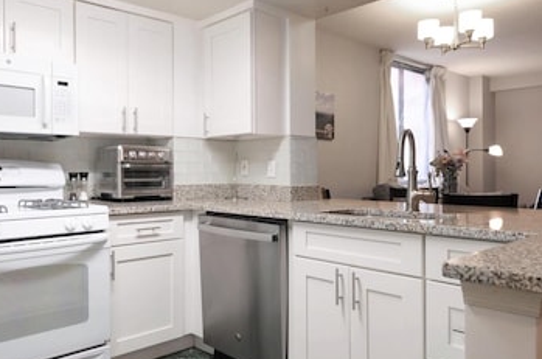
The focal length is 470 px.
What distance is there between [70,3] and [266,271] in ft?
6.14

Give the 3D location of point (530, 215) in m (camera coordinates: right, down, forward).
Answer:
(1.09, 0.16, 2.20)

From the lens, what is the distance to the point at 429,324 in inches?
71.9

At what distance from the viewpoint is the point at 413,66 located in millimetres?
6332

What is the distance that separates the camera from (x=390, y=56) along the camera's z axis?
18.3 ft

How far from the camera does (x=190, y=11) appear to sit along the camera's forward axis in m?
3.10

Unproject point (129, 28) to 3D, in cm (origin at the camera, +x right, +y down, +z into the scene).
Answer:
(-90, -95, 289)

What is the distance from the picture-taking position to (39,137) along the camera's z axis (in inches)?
99.2

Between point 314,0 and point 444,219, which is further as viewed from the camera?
point 314,0

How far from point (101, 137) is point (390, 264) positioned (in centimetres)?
198

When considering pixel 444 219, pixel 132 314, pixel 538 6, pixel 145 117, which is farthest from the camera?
pixel 538 6

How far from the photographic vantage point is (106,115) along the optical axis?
2763 millimetres

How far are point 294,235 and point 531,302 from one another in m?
1.44

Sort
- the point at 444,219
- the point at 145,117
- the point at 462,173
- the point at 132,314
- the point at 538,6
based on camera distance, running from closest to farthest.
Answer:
the point at 444,219
the point at 132,314
the point at 145,117
the point at 538,6
the point at 462,173

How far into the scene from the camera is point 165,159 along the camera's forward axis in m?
2.97

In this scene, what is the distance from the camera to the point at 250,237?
7.79 feet

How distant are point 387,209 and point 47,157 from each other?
1976 millimetres

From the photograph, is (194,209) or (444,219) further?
(194,209)

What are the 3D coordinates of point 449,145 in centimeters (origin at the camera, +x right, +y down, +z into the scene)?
(243, -47, 701)

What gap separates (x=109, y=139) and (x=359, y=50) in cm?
323

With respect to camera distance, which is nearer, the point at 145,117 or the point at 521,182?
the point at 145,117

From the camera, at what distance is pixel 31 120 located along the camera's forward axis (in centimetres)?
231

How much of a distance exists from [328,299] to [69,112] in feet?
5.41
